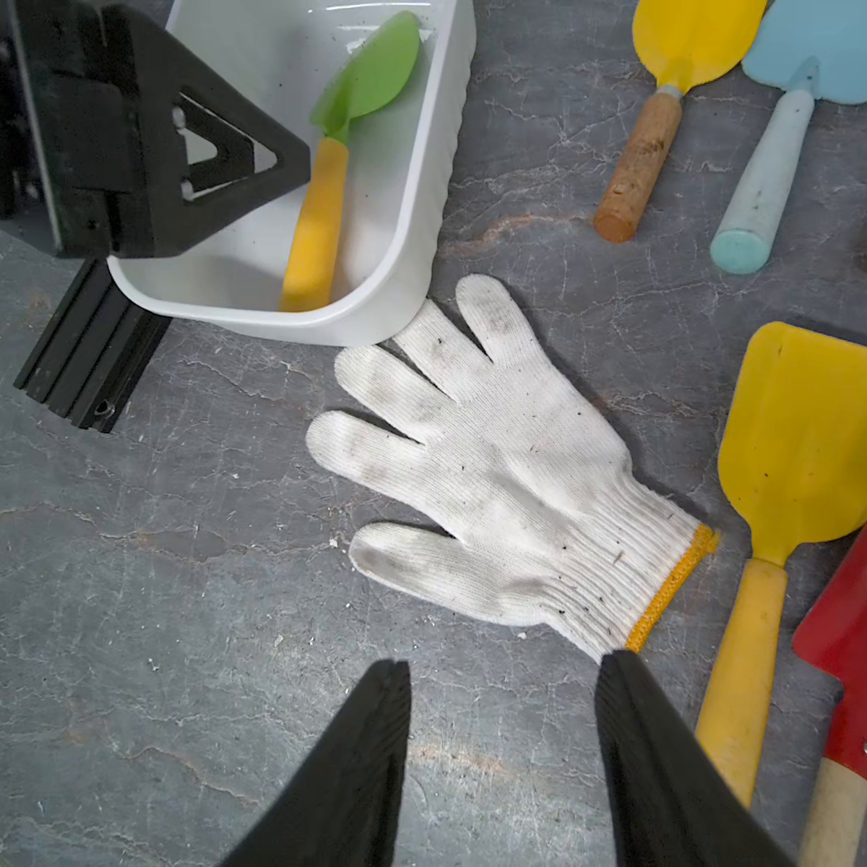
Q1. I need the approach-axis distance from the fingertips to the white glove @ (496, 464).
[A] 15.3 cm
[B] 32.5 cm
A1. [A]

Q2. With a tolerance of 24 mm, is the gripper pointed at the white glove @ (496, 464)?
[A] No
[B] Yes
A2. [A]

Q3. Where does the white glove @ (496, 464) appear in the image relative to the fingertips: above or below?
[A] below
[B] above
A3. [B]

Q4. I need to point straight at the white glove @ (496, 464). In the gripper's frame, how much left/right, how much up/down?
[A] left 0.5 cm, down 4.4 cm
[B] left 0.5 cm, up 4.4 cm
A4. [A]

